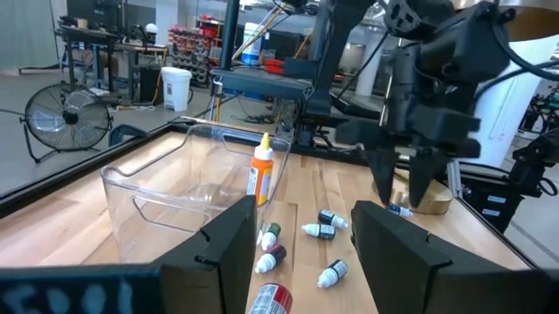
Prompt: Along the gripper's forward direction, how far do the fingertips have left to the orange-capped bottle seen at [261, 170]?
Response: 8.9 inches

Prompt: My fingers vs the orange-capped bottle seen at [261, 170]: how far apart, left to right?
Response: Left: 1.4 inches

